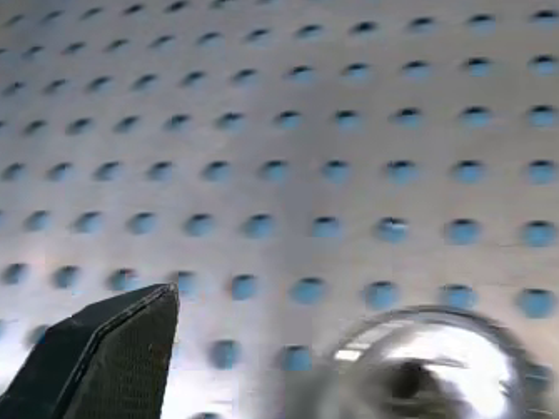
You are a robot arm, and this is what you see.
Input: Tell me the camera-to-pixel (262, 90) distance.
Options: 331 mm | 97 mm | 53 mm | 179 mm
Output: 179 mm
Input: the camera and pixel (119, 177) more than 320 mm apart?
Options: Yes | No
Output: No
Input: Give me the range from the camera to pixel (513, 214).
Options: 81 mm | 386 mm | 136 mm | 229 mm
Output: 136 mm
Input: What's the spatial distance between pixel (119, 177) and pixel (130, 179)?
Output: 4 mm
